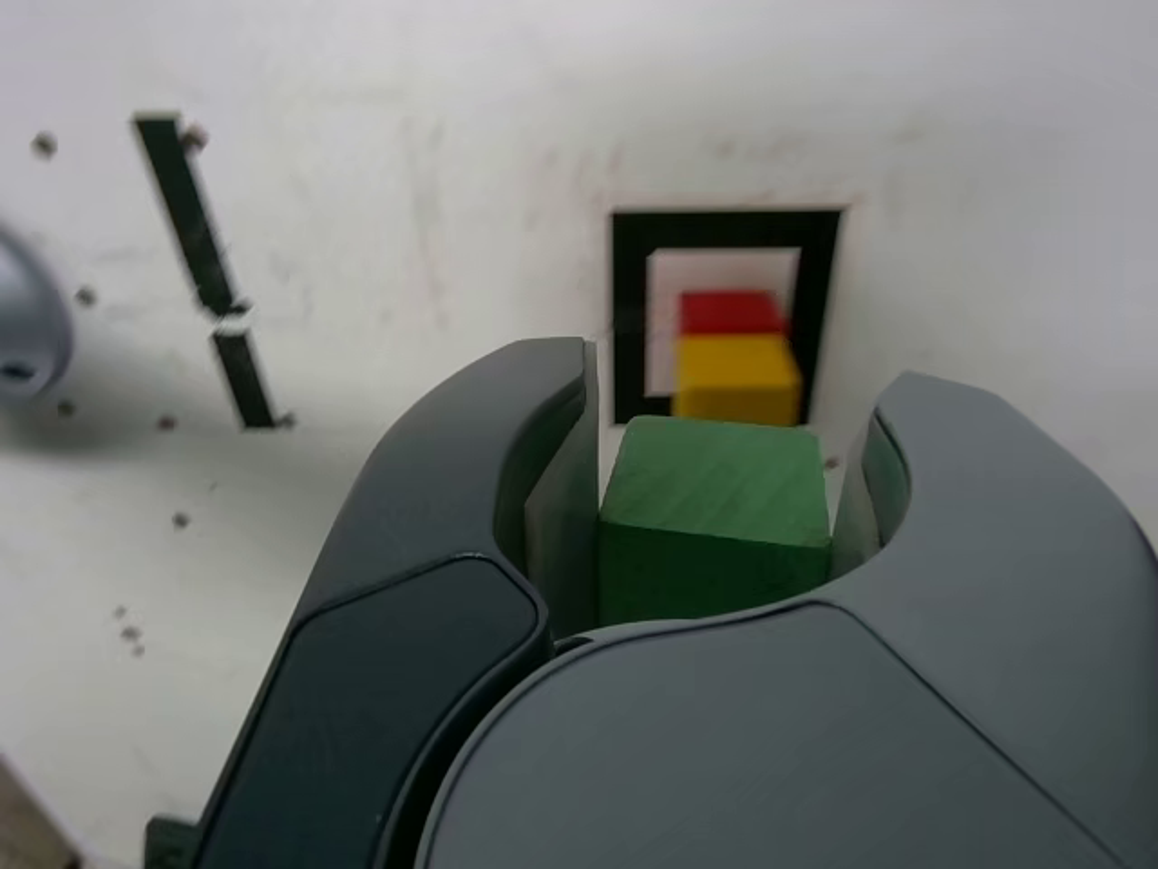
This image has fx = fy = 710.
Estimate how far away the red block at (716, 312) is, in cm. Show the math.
Physical size ≈ 4.0 cm
Edges: (681, 312), (778, 312)
Size in pixels = 778 − 681 = 97 px
Distance = focal length × physical size / size in pixels = 710 × 4.0 / 97 = 29.3 cm
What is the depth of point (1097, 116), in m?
0.260
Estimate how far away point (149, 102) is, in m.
0.273
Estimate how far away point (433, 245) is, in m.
0.300
